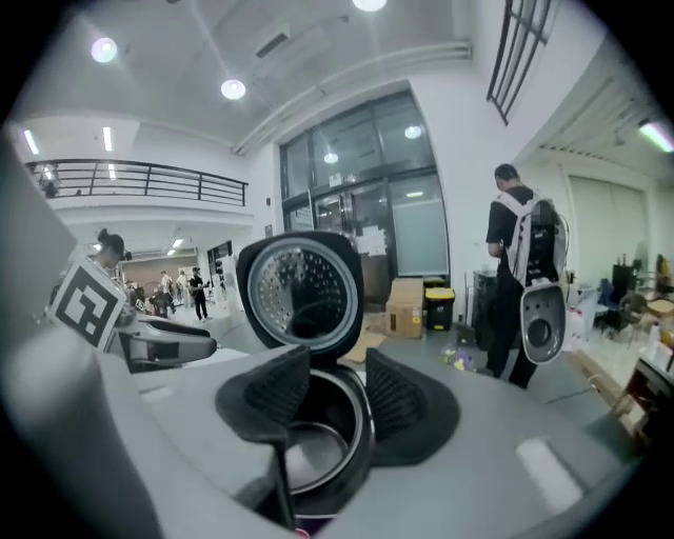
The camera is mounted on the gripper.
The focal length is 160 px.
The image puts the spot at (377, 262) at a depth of 2.90 m.
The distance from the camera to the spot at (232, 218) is 3.46 m.
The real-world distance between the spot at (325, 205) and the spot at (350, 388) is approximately 3.37 m.
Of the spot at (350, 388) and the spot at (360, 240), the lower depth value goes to the spot at (350, 388).
